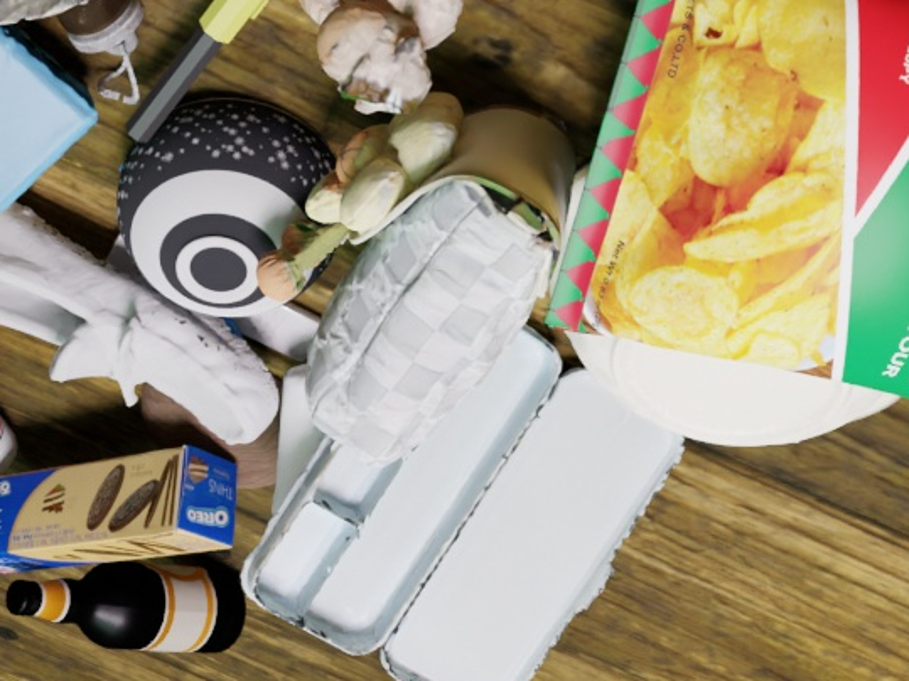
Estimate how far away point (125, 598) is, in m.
1.022
